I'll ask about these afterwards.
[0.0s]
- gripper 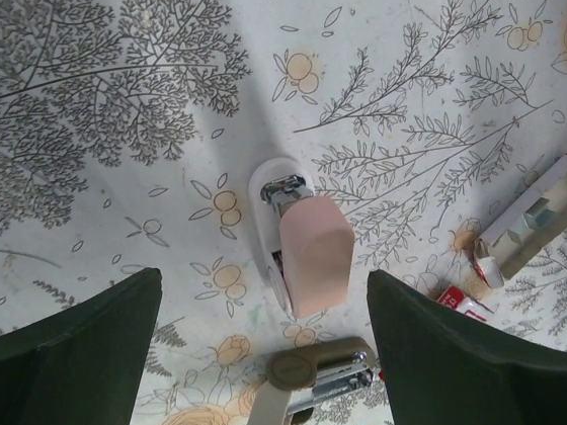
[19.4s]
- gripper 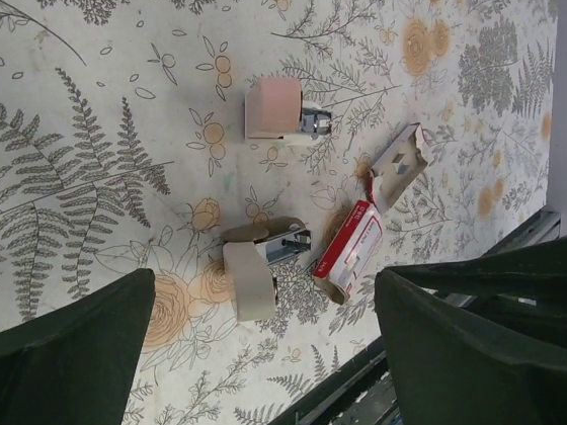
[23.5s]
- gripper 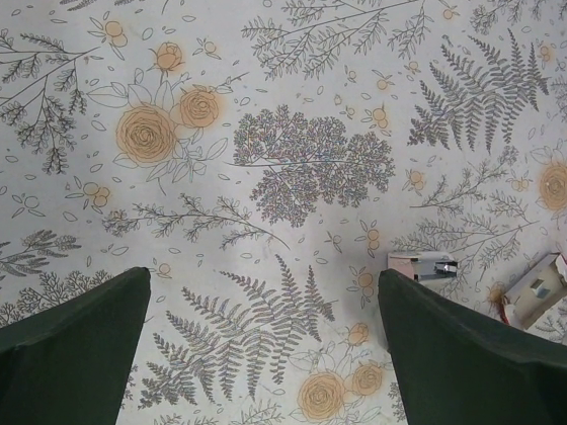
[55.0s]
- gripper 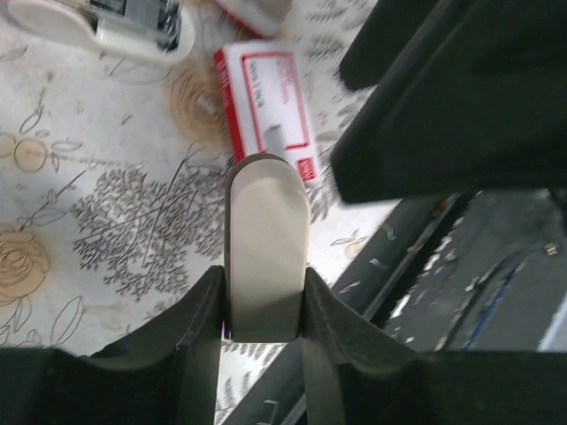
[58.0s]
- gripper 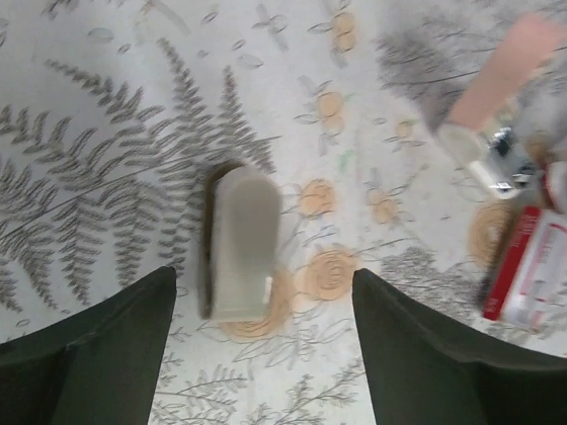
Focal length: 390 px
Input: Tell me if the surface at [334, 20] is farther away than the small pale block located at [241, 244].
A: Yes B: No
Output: A
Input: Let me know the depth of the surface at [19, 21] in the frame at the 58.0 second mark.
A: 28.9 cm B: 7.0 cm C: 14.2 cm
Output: C
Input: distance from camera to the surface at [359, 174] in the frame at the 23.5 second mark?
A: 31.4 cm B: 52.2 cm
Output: A
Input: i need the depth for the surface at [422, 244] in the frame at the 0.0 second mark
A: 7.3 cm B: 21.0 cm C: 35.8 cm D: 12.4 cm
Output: B
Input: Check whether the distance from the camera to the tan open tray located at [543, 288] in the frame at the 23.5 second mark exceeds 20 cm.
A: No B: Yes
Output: B
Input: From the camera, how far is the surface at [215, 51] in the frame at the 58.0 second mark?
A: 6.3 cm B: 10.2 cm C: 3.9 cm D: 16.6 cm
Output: D
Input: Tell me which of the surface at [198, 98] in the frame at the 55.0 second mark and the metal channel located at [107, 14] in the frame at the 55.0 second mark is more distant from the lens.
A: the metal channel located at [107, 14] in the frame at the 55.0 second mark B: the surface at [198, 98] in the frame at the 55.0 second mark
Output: B
